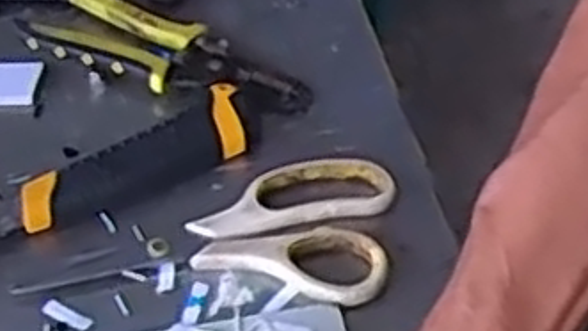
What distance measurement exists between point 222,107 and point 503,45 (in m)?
1.316

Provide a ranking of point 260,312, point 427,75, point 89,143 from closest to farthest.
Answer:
point 260,312 < point 89,143 < point 427,75

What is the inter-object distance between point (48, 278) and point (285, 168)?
13.1 centimetres

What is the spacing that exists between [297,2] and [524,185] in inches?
13.81

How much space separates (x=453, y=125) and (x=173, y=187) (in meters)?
1.243

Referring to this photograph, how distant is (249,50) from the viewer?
2.143 ft

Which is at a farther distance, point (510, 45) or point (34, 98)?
point (510, 45)

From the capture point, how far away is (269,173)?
578mm

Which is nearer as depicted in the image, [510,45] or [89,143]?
[89,143]

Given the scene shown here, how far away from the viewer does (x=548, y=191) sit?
1.182ft

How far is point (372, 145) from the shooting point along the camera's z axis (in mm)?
602

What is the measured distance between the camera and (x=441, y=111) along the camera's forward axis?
1.793m

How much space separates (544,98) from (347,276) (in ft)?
0.651

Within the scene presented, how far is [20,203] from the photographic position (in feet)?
1.842

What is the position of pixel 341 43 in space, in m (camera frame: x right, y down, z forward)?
(0.027, -0.070, 0.659)

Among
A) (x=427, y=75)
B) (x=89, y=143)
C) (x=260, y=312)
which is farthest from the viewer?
(x=427, y=75)

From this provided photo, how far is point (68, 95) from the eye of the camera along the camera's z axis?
646mm

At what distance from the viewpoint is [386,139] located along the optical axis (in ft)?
1.978

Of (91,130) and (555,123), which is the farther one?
(91,130)

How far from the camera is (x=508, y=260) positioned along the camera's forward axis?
35.7cm

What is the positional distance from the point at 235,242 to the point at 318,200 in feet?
0.161

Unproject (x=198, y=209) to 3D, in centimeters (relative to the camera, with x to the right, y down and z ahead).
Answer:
(-4.9, 2.2, 58.2)

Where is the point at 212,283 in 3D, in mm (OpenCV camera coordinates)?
(-39, 56, 541)
